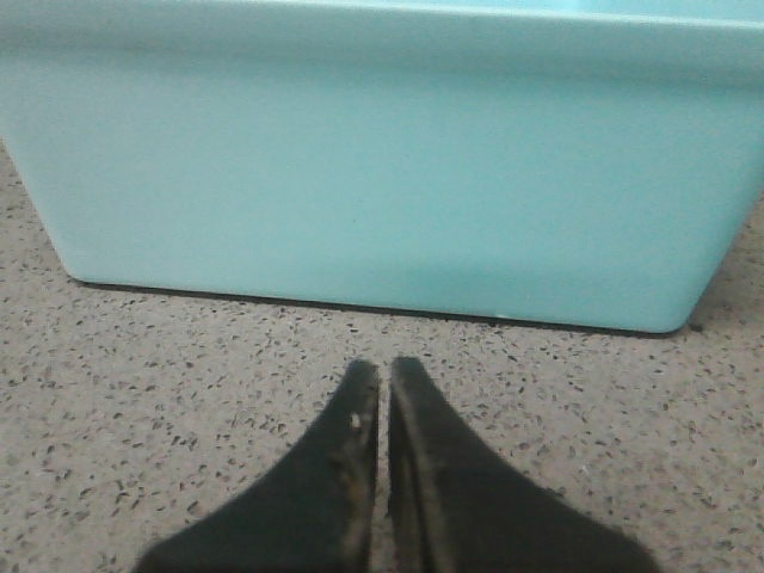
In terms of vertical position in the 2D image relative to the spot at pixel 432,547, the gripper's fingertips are further up.
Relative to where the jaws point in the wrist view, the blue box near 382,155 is 4.2 cm up.
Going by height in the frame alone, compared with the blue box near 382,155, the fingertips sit lower.
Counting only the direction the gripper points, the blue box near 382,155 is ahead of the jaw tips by 6.9 cm.
